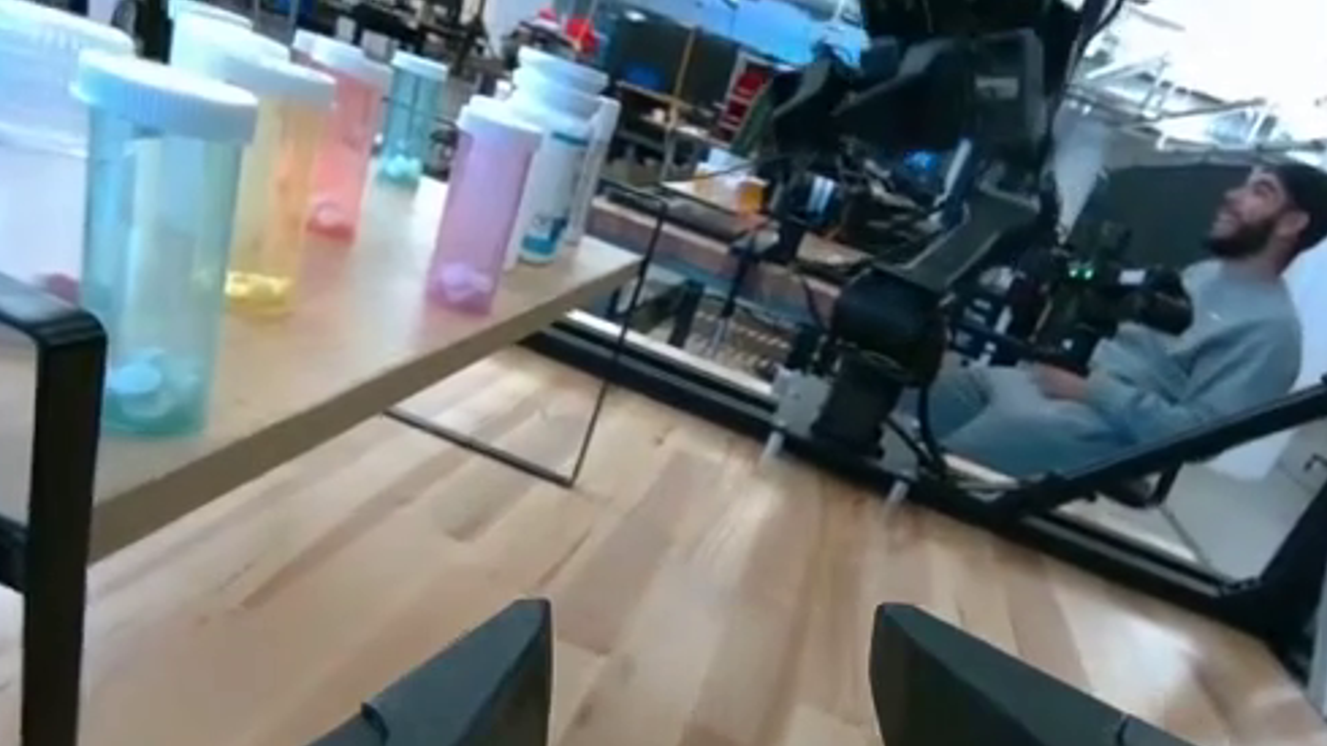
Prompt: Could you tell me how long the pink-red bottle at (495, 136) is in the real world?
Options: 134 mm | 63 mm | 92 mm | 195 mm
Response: 63 mm

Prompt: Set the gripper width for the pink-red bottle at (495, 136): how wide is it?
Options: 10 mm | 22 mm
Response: 22 mm

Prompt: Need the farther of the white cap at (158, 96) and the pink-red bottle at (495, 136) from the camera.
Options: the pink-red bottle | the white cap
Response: the pink-red bottle

